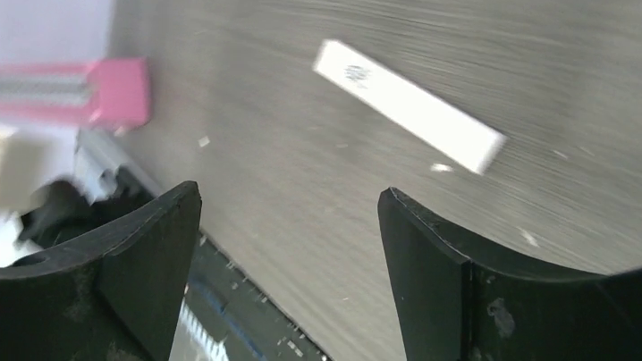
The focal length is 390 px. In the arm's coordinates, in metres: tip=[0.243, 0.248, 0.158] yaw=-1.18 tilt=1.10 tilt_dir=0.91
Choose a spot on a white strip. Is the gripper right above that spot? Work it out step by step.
White strip: at (453, 132)
Where the gripper would land: (446, 174)
Offset right in the image ≈ 0.005 m
Offset up in the image ≈ 0.028 m
Image right, in the arm's axes = (cos(yaw), sin(yaw)) = (cos(-1.18), sin(-1.18)) = (0.381, -0.925)
Image up, in the arm's axes = (-sin(yaw), cos(yaw)) = (0.925, 0.381)
Move = offset right × image right + offset up × image up = 0.005 × (0.381, -0.925) + 0.028 × (0.925, 0.381) = (0.028, 0.006) m
Goal = tip + move = (0.243, 0.248) + (0.028, 0.006) = (0.271, 0.254) m
Distance to move = √(0.028² + 0.006²) = 0.029 m
Lined up (within 0.02 m)? 0.029 ≥ 0.02, so no
